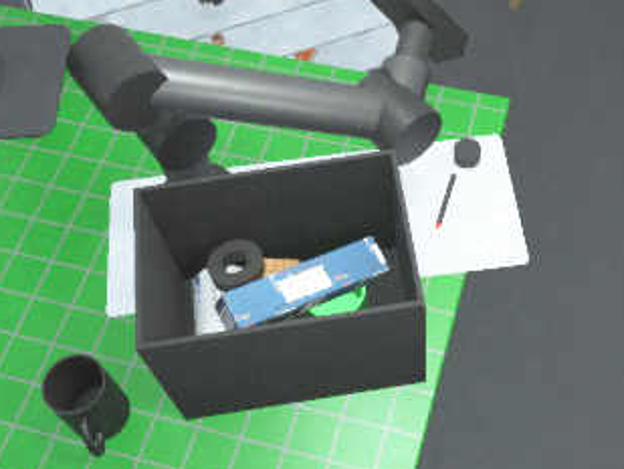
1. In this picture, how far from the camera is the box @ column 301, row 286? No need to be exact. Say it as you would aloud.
one hundred two centimetres
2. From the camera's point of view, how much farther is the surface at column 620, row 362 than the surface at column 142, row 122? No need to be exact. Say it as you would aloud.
ninety-seven centimetres
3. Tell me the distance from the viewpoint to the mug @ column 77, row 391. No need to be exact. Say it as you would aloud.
one hundred fifteen centimetres
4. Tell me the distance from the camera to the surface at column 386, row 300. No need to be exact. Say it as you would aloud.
one hundred eighteen centimetres
